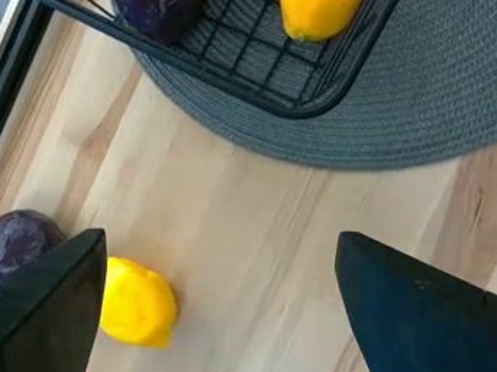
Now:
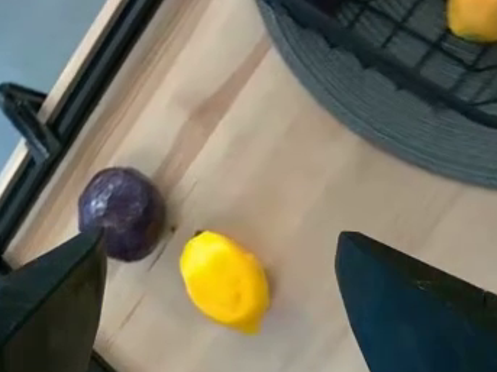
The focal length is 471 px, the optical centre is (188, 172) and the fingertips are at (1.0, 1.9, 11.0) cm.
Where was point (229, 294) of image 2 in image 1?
[132, 314]
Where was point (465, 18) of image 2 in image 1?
[295, 24]
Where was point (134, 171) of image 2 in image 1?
[31, 213]
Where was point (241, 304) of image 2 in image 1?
[145, 322]
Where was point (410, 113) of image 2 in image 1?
[270, 117]
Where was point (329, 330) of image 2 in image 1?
[236, 333]
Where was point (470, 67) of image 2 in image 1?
[315, 64]
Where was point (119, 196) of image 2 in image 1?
[15, 239]
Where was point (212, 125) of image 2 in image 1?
[101, 155]
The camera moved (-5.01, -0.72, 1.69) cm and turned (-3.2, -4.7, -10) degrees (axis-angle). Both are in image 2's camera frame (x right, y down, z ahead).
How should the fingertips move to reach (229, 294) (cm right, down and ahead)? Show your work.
Match in image 1: (132, 314)
Lens distortion: small
Without the rotation = (132, 314) rotated by (3.2, 4.7, 10) degrees = (150, 277)
Shift in x = 150 - 229 = -79 px
Pixels from centre = 150 - 188 = -38 px
Depth = (focal length × move right - pixels from centre × move ahead) / shift = (471 × (-5.01) - (-38) × 1.69) / (-79) = (-2359.71 - (-64.22)) / (-79) = -2295.49 / (-79) = 29.1 cm
Right of the camera = (x - centre x) × depth / focal length = (229 - 188) × 29.1 / 471 = 2.5 cm
Down from the camera = (y - centre y) × depth / focal length = (294 - 172) × 29.1 / 471 = 7.5 cm
From the fingertips = (right, down, depth) - fingertips = (2.5, 7.5, 29.1) - (1.0, 1.9, 11.0) = (1.5, 5.6, 18.1) cm
Is that point where the fingertips would close? no
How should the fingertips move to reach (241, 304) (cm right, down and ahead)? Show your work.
Match in image 1: (145, 322)
Lens distortion: small
Without the rotation = (145, 322) rotated by (3.2, 4.7, 10) degrees = (161, 287)
Shift in x = 161 - 241 = -80 px
Pixels from centre = 161 - 188 = -27 px
Depth = (focal length × move right - pixels from centre × move ahead) / shift = (471 × (-5.01) - (-27) × 1.69) / (-80) = (-2359.71 - (-45.63)) / (-80) = -2314.08 / (-80) = 28.9 cm
Right of the camera = (x - centre x) × depth / focal length = (241 - 188) × 28.9 / 471 = 3.3 cm
Down from the camera = (y - centre y) × depth / focal length = (304 - 172) × 28.9 / 471 = 8.1 cm
From the fingertips = (right, down, depth) - fingertips = (3.3, 8.1, 28.9) - (1.0, 1.9, 11.0) = (2.3, 6.2, 17.9) cm
Is that point where the fingertips would close? no
